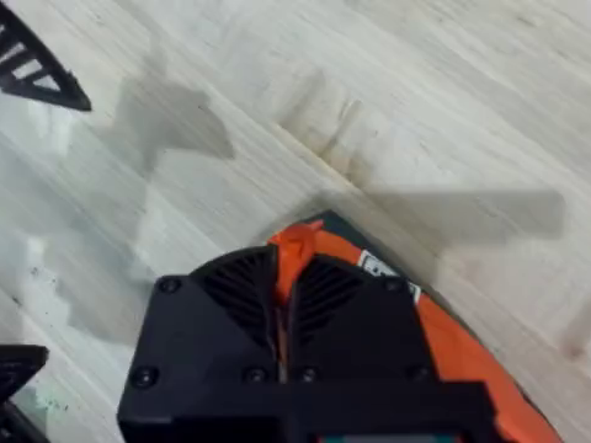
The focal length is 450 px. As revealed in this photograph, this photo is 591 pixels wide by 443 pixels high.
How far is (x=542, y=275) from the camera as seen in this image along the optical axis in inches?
11.20

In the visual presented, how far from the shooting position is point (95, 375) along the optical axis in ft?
1.06

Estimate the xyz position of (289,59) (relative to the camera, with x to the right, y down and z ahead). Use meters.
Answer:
(-0.004, -0.110, 0.305)

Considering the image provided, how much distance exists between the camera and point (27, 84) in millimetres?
141

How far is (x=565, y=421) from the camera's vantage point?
0.28 m

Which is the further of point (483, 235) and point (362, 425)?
point (483, 235)

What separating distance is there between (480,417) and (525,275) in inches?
8.19

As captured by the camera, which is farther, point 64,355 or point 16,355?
point 64,355

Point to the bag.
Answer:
[457,357]

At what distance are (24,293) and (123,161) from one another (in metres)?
0.13

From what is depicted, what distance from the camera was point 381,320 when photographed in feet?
0.48

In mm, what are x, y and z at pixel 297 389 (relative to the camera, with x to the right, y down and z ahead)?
(0, 43, 115)

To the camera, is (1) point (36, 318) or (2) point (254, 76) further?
(1) point (36, 318)

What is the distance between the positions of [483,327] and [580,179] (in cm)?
10.9

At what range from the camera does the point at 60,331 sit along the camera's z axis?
32.8 cm

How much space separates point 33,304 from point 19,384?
0.19 meters

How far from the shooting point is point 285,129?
305 mm

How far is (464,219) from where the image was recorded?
0.29 m
